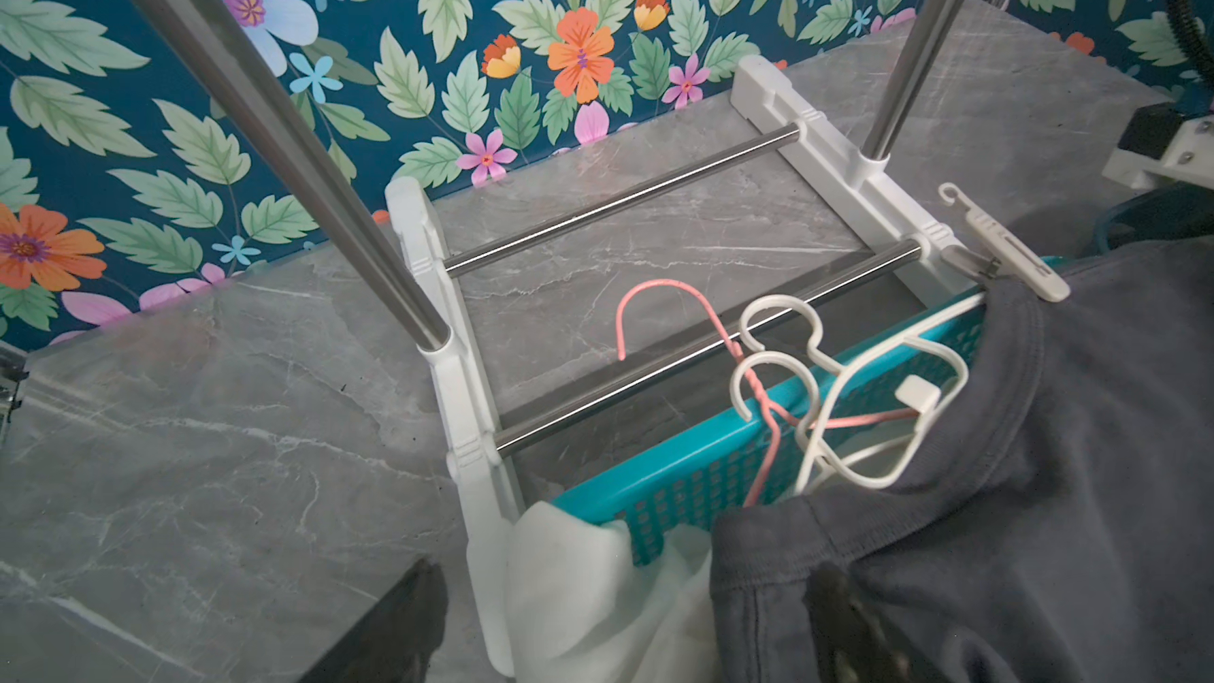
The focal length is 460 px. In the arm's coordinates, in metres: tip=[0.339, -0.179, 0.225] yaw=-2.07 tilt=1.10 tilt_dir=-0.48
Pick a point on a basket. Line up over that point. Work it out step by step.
Basket: at (693, 489)
Spot straight below the gripper: (646, 629)
Error right in the image ≈ 0.024 m
Error up in the image ≈ 0.060 m
Image right, in the arm's axes = (cos(yaw), sin(yaw)) = (cos(-2.07), sin(-2.07)) = (-0.479, -0.878)
Image up, in the arm's axes = (-sin(yaw), cos(yaw)) = (0.878, -0.479)
Move = error right × image right + error up × image up = 0.024 × (-0.479, -0.878) + 0.060 × (0.878, -0.479) = (0.041, -0.050) m
Target = tip + move = (0.339, -0.179) + (0.041, -0.050) = (0.380, -0.229) m
Length of the move = √(0.041² + (-0.050)²) = 0.065 m
Lined up before moving (within 0.02 m)? 0.065 ≥ 0.02, so no
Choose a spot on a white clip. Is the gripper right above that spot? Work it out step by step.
White clip: at (1004, 248)
Spot straight below the gripper: (646, 629)
Error right in the image ≈ 0.190 m
Error up in the image ≈ 0.153 m
Image right, in the arm's axes = (cos(yaw), sin(yaw)) = (cos(-2.07), sin(-2.07)) = (-0.479, -0.878)
Image up, in the arm's axes = (-sin(yaw), cos(yaw)) = (0.878, -0.479)
Move = error right × image right + error up × image up = 0.190 × (-0.479, -0.878) + 0.153 × (0.878, -0.479) = (0.043, -0.240) m
Target = tip + move = (0.339, -0.179) + (0.043, -0.240) = (0.382, -0.419) m
Length of the move = √(0.043² + (-0.240)²) = 0.244 m
Lined up (within 0.02 m)? 0.244 ≥ 0.02, so no
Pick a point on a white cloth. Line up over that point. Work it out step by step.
White cloth: at (588, 594)
Spot straight below the gripper: (646, 629)
Error right in the image ≈ -0.024 m
Error up in the image ≈ 0.012 m
Image right, in the arm's axes = (cos(yaw), sin(yaw)) = (cos(-2.07), sin(-2.07)) = (-0.479, -0.878)
Image up, in the arm's axes = (-sin(yaw), cos(yaw)) = (0.878, -0.479)
Move = error right × image right + error up × image up = -0.024 × (-0.479, -0.878) + 0.012 × (0.878, -0.479) = (0.022, 0.015) m
Target = tip + move = (0.339, -0.179) + (0.022, 0.015) = (0.361, -0.164) m
Length of the move = √(0.022² + 0.015²) = 0.027 m
Lined up before moving (within 0.02 m)? 0.027 ≥ 0.02, so no
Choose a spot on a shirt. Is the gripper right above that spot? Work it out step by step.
Shirt: at (1095, 481)
Spot straight below the gripper: (646, 629)
Error right in the image ≈ 0.164 m
Error up in the image ≈ 0.038 m
Image right, in the arm's axes = (cos(yaw), sin(yaw)) = (cos(-2.07), sin(-2.07)) = (-0.479, -0.878)
Image up, in the arm's axes = (-sin(yaw), cos(yaw)) = (0.878, -0.479)
Move = error right × image right + error up × image up = 0.164 × (-0.479, -0.878) + 0.038 × (0.878, -0.479) = (-0.045, -0.162) m
Target = tip + move = (0.339, -0.179) + (-0.045, -0.162) = (0.294, -0.341) m
Length of the move = √((-0.045)² + (-0.162)²) = 0.168 m
Lined up (within 0.02 m)? 0.168 ≥ 0.02, so no
